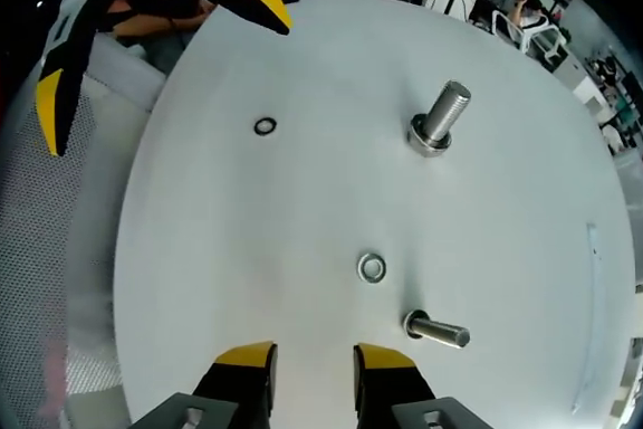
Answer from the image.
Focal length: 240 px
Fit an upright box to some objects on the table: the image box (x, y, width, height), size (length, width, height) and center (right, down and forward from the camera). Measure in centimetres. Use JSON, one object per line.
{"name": "silver metal bolt", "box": [403, 311, 67, 38], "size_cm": [1.7, 1.2, 6.1], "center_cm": [6.1, 5.9, 10.9]}

